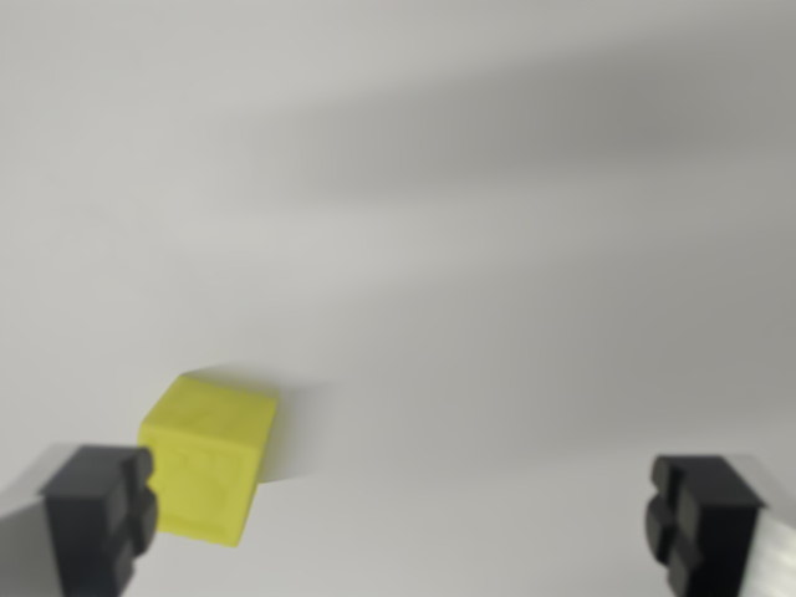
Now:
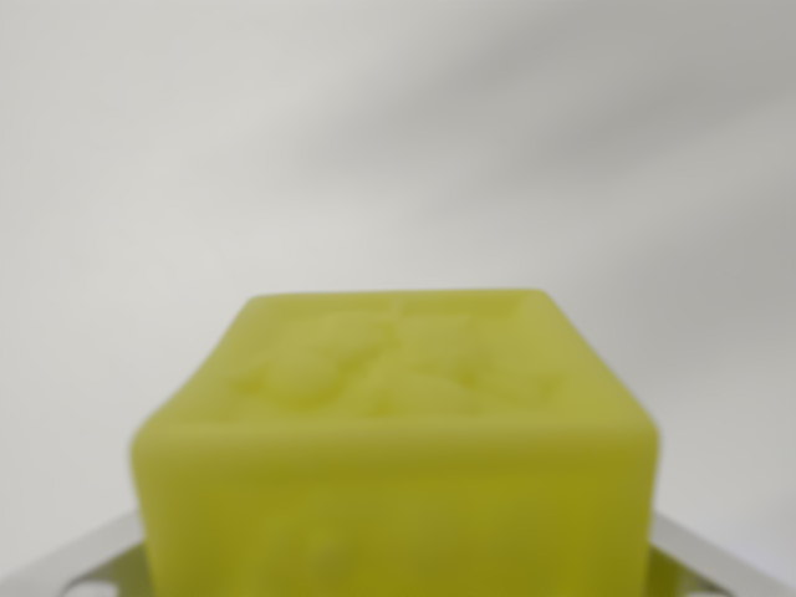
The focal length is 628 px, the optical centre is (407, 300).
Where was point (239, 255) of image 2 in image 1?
[27, 430]
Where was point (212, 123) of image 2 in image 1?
[26, 299]
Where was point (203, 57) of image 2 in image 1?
[31, 235]
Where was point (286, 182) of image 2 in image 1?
[95, 373]
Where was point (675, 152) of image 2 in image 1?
[493, 444]
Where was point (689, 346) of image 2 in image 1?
out of view
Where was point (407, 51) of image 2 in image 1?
[251, 286]
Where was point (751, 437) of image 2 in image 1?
out of view
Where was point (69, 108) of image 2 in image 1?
out of view
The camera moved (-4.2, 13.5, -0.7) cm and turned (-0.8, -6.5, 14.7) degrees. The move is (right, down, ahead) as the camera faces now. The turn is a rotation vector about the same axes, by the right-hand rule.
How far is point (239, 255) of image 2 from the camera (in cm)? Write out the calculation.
Match in image 1: (27, 430)
Lens distortion: small
With the camera's turn undone = (27, 430) rotated by (0.8, 6.5, -14.7) degrees = (159, 492)
Parallax in y = 492 - 255 = 237 px
Pixels from centre = 492 - 300 = 192 px
Depth = (focal length * move down - pixels from centre * move ahead) / parallax = (628 * 13.5 - 192 * (-0.7)) / 237 = (8478 - (-134.4)) / 237 = 8612.4 / 237 = 36.3 cm
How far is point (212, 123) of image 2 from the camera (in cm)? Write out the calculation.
Match in image 1: (26, 299)
Lens distortion: small
With the camera's turn undone = (26, 299) rotated by (0.8, 6.5, -14.7) degrees = (127, 373)
Parallax in y = 373 - 123 = 250 px
Pixels from centre = 373 - 300 = 73 px
Depth = (focal length * move down - pixels from centre * move ahead) / parallax = (628 * 13.5 - 73 * (-0.7)) / 250 = (8478 - (-51.1)) / 250 = 8529.1 / 250 = 34.1 cm
